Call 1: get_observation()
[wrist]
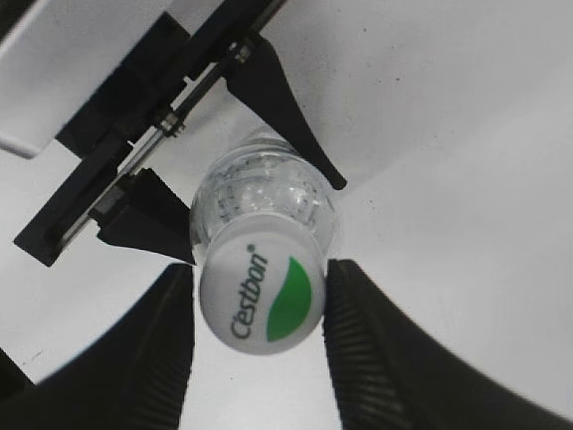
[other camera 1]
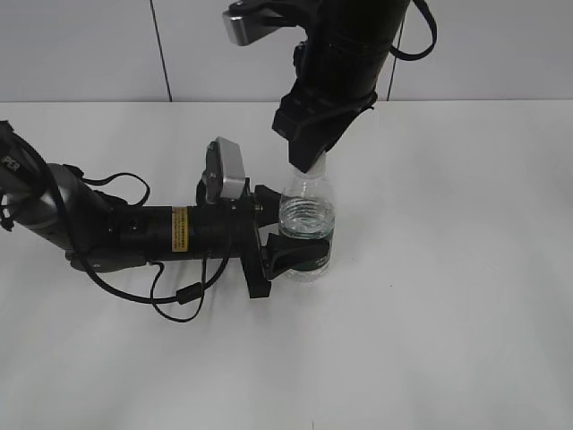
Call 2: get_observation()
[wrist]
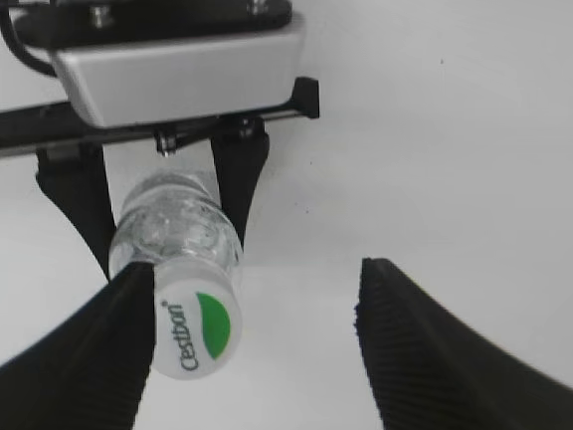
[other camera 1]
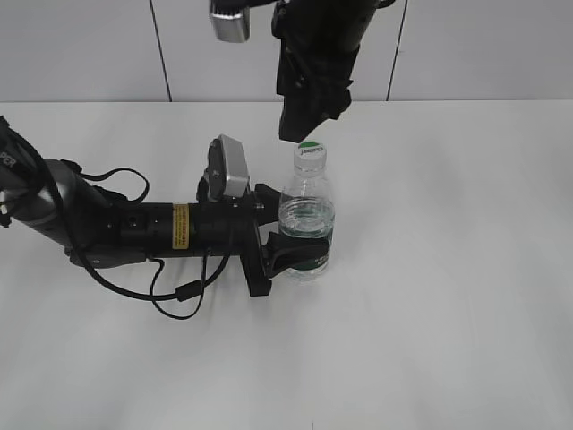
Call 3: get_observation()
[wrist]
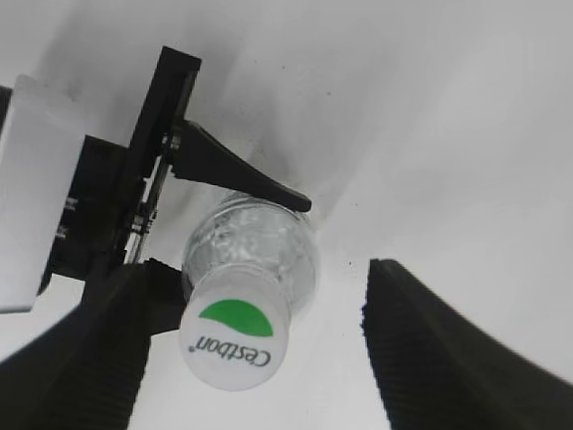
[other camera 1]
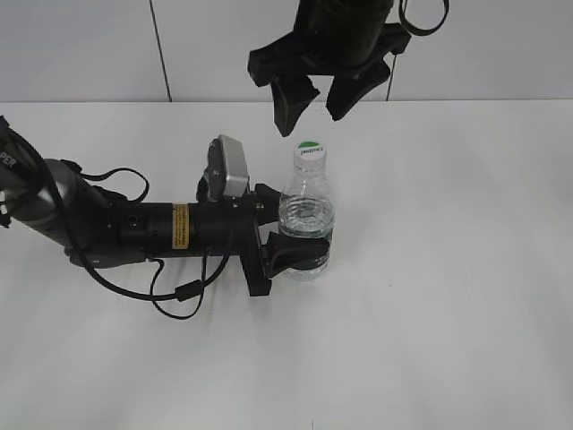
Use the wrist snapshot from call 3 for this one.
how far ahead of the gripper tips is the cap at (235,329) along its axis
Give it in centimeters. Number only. 0.7
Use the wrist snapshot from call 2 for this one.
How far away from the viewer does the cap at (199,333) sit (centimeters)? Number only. 14.3
